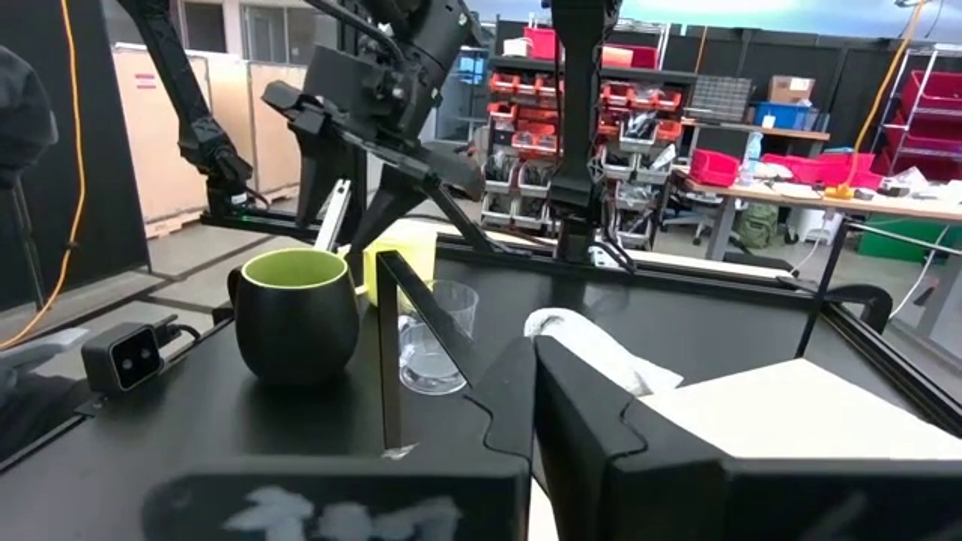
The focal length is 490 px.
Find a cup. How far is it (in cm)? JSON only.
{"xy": [289, 320], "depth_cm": 39.0}
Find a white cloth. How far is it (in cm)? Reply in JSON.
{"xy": [633, 373], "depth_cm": 42.3}
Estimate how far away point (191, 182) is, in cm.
308.1
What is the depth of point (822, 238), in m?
3.792
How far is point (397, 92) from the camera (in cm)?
33.1
